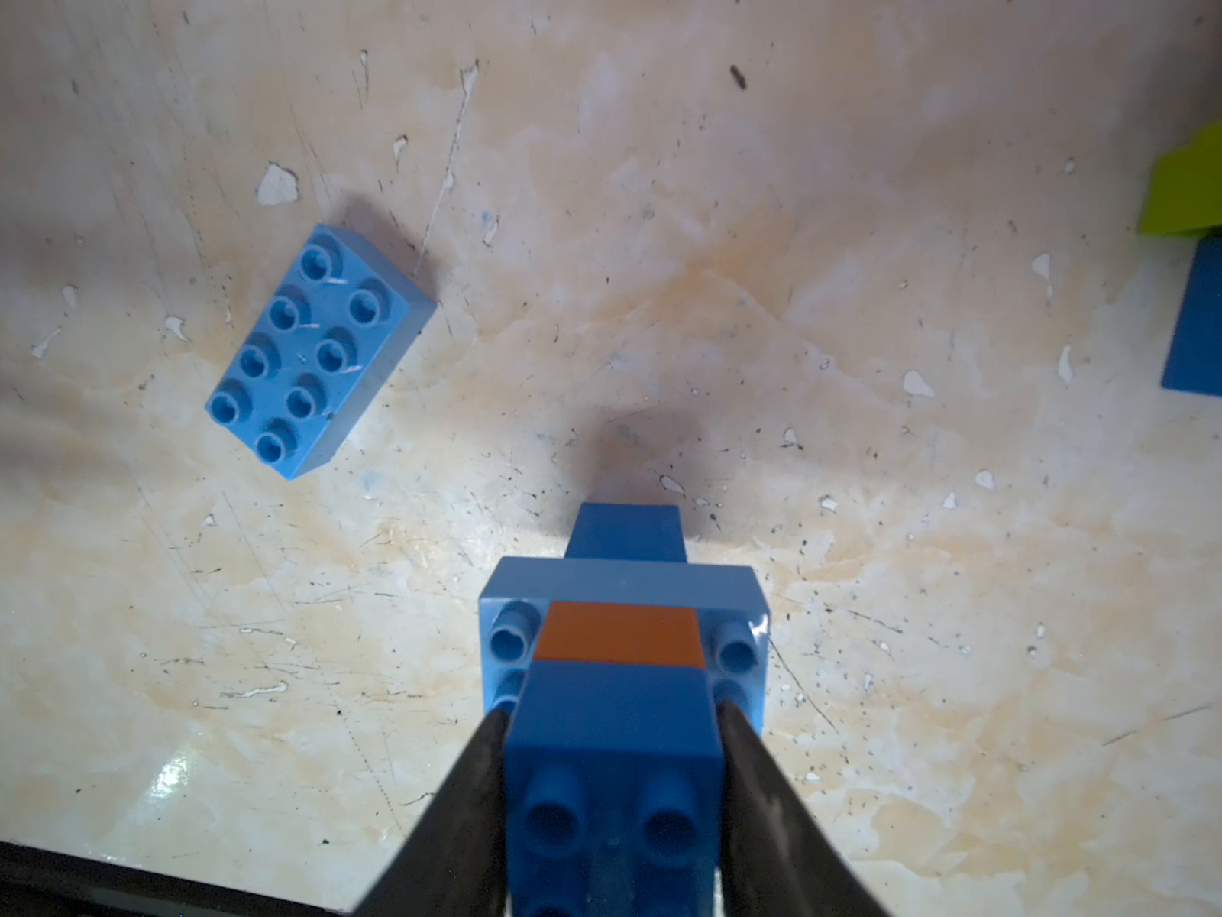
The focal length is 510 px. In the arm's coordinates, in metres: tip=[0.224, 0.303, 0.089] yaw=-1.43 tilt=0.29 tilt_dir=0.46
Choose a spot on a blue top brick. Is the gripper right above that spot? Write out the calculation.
Blue top brick: at (611, 762)
Going straight down, the gripper lands at: (613, 735)
Gap right in the picture ≈ 0.002 m
Gap up in the picture ≈ 0.011 m, ignoring height (the point only appears below the landing spot because of the viewpoint)
Picture right, in the arm's axes = (cos(yaw), sin(yaw)) = (cos(-1.43), sin(-1.43)) = (0.140, -0.990)
Picture up, in the arm's axes = (-sin(yaw), cos(yaw)) = (0.990, 0.140)
Move = gap right × picture right + gap up × picture up = 0.002 × (0.140, -0.990) + 0.011 × (0.990, 0.140) = (0.011, 0.000) m
New position = tip + move = (0.224, 0.303) + (0.011, 0.000) = (0.235, 0.303) m
Length of the move = √(0.011² + 0.000²) = 0.011 m
Lined up (within 0.02 m)? 0.011 < 0.02, so yes
